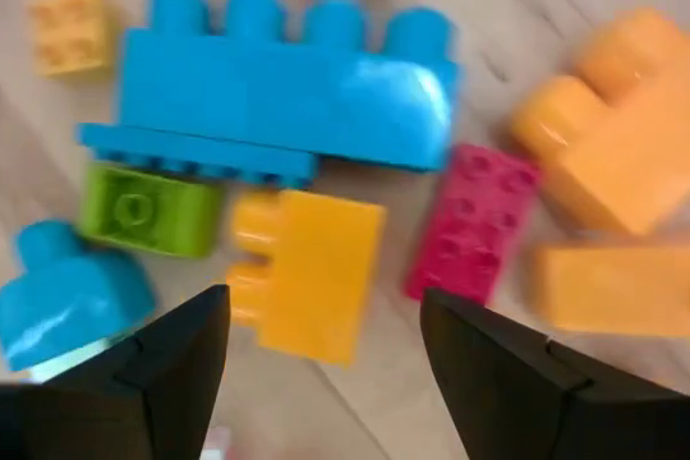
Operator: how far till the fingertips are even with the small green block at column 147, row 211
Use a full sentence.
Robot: Counting only the direction the gripper points, the small green block at column 147, row 211 is ahead of the jaw tips by 7.4 cm.
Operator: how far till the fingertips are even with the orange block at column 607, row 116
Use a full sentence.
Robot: Counting only the direction the gripper points, the orange block at column 607, row 116 is ahead of the jaw tips by 4.7 cm.
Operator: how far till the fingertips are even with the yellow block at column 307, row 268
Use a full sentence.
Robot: Counting only the direction the gripper points, the yellow block at column 307, row 268 is ahead of the jaw tips by 4.8 cm.
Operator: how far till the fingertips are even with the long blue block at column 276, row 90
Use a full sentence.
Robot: Counting only the direction the gripper points, the long blue block at column 276, row 90 is ahead of the jaw tips by 6.7 cm.
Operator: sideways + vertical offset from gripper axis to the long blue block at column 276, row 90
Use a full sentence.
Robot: In the end effector's frame, pointing the fingers straight at the long blue block at column 276, row 90 calls for a shift of 1.5 cm to the left and 5.1 cm up.
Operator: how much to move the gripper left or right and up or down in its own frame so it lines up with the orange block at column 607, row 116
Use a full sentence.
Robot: In the end effector's frame, pointing the fingers straight at the orange block at column 607, row 116 calls for a shift of 9.6 cm to the right and 4.3 cm up.
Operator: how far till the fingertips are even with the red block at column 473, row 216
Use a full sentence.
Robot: Counting only the direction the gripper points, the red block at column 473, row 216 is ahead of the jaw tips by 5.2 cm.
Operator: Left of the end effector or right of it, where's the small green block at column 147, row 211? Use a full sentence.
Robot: With respect to the fingers, the small green block at column 147, row 211 is located on the left.
